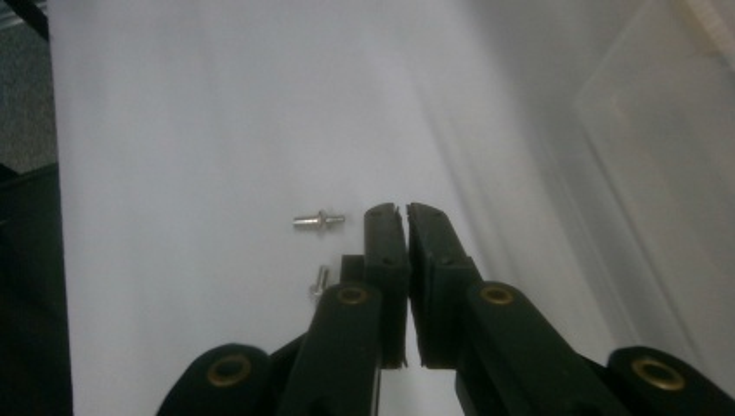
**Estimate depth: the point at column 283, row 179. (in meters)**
It's roughly 0.165 meters from the lens.

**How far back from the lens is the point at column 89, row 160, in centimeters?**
Looks like 17.3 centimeters.

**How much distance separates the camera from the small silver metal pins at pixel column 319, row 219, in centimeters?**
About 15.6 centimeters from the camera.

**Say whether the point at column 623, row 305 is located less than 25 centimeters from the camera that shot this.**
Yes.

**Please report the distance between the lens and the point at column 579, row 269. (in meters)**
Estimated at 0.146 meters.

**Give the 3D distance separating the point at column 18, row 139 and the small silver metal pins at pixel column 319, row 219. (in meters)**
My estimate is 1.098 meters.

